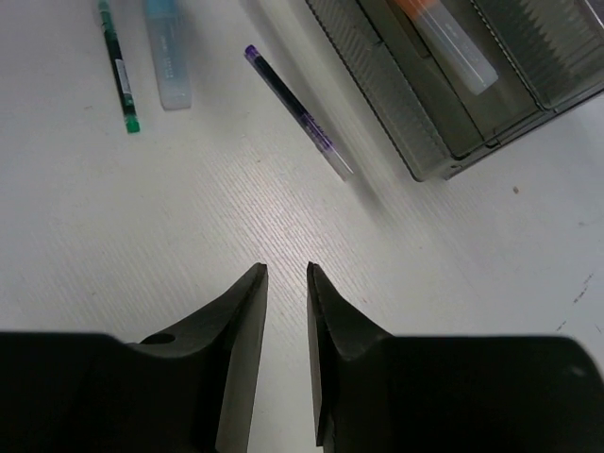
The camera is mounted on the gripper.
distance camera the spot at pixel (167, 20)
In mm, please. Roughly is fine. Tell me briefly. 297 millimetres.
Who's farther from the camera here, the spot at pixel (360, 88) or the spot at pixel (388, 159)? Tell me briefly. It would be the spot at pixel (388, 159).
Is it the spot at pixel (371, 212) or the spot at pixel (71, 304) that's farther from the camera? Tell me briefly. The spot at pixel (371, 212) is more distant.
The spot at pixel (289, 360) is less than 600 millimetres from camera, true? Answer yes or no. yes
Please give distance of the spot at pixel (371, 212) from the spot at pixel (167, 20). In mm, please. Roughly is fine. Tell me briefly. Close to 230 millimetres.
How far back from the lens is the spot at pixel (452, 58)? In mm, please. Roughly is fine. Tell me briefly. Approximately 272 millimetres.
